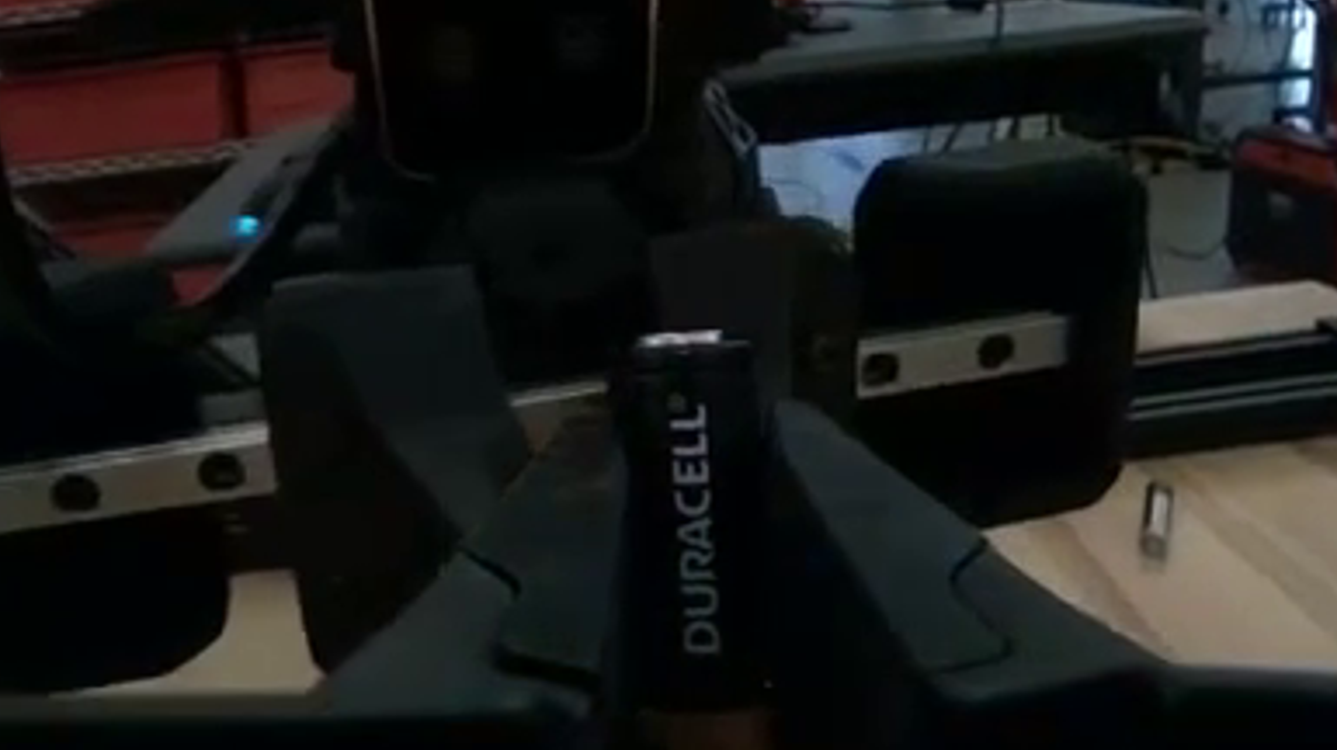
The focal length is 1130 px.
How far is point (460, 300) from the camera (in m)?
0.15
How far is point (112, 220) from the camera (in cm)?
246.9
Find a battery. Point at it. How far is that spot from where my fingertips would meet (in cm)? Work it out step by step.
Where the fingertips would meet: at (675, 455), depth: about 10.9 cm
Battery: at (689, 414), depth: about 9.4 cm
Ahead = object depth - fingertip depth = 9.4 - 10.9 = -1.5 cm
Right of the fingertips: about 0.0 cm
Down from the fingertips: about -0.6 cm
Straight-line distance = sqrt(ahead^2 + right^2 + down^2) = sqrt((-1.5)^2 + 0.0^2 + (-0.6)^2) = 1.6 cm
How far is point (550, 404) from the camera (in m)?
0.16
